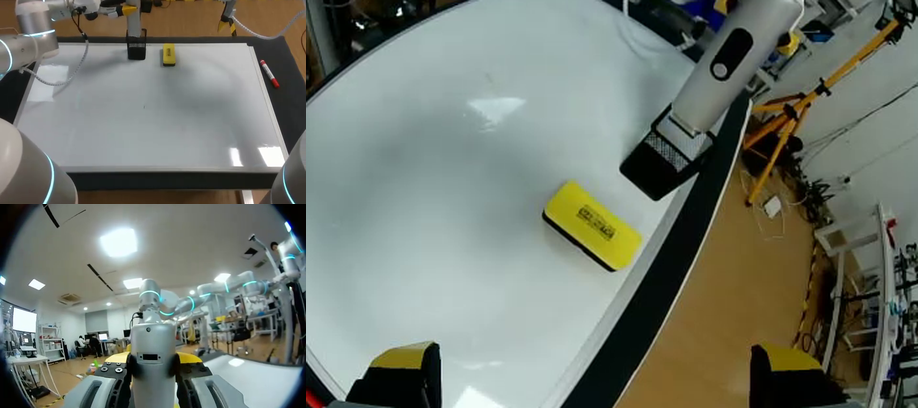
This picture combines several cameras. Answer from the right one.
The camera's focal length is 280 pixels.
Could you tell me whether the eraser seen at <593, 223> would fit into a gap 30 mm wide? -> no
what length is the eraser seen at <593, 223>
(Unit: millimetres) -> At its longest, the eraser seen at <593, 223> measures roughly 114 mm.
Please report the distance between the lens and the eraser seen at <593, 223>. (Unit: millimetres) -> Looking through the camera, the eraser seen at <593, 223> is about 302 mm away.
